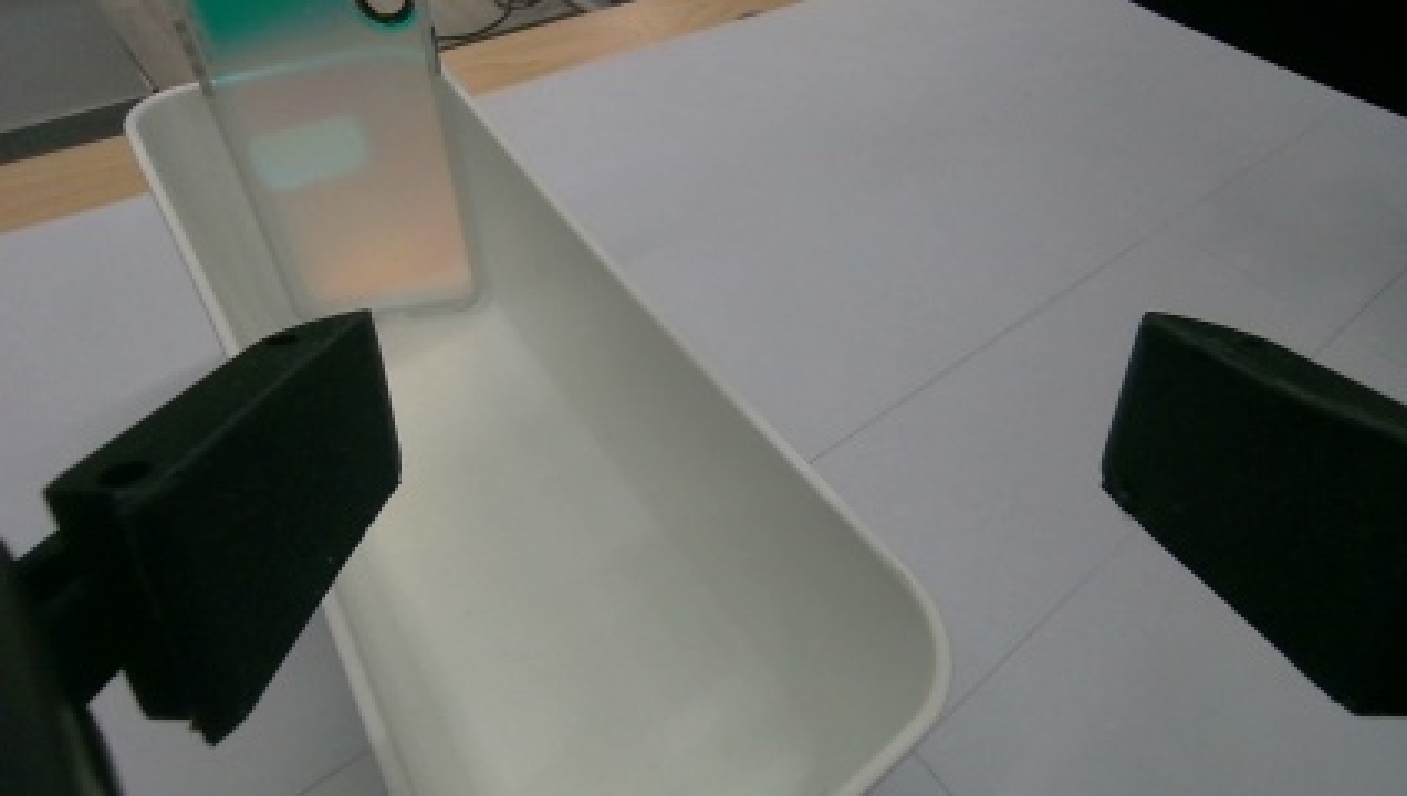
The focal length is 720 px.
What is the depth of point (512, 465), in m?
0.261
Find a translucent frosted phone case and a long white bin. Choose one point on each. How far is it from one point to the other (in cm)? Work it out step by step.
Translucent frosted phone case: at (320, 67), depth ≈ 23.6 cm
Long white bin: at (632, 621), depth ≈ 22.8 cm
Difference in the image plane ≈ 20.8 cm
Depth difference = 23.6 − 22.8 = 0.8 cm
Total distance = √(difference in the image plane² + depth difference²) = √(20.8² + 0.8²) = 20.8 cm
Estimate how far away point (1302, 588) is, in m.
0.067
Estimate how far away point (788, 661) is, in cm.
20.4
